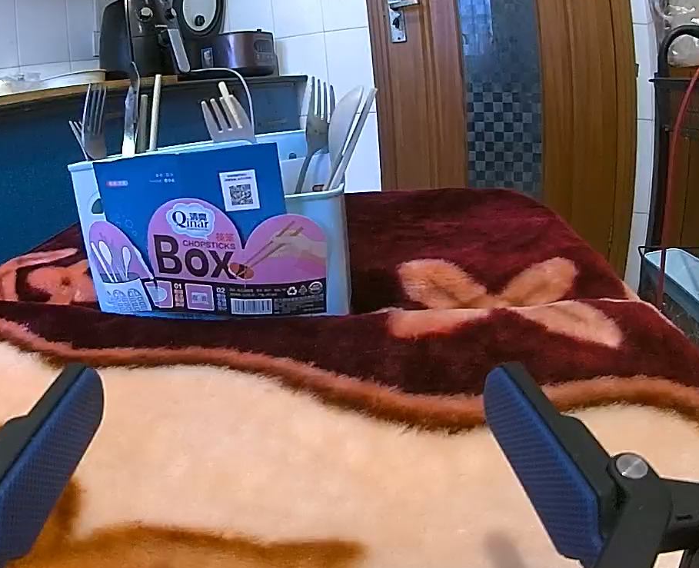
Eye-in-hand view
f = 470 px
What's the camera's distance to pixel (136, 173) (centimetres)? 25.4 centimetres or so.
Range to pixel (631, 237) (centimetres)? Around 134.2 centimetres.
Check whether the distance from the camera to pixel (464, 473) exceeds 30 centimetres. No.
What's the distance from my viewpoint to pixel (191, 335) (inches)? It's roughly 10.8 inches from the lens.
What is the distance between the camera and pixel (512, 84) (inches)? The camera is 51.8 inches from pixel (512, 84).
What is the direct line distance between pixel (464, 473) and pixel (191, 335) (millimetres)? They're about 182 millimetres apart.
